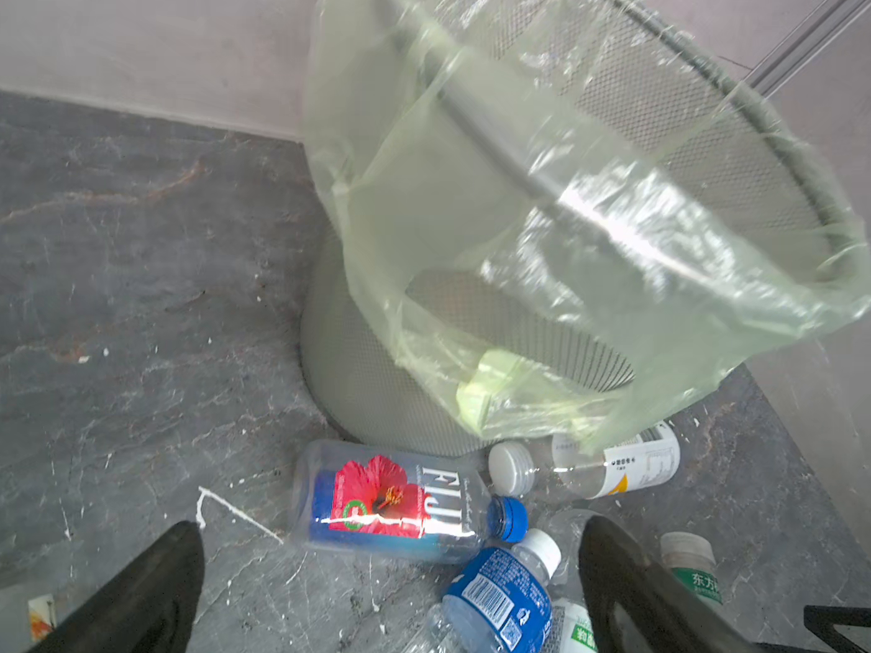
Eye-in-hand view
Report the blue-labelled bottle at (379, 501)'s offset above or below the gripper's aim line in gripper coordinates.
13.4 cm down.
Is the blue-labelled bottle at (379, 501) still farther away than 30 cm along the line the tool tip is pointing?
No.
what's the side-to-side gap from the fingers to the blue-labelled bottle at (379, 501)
0.9 cm left.
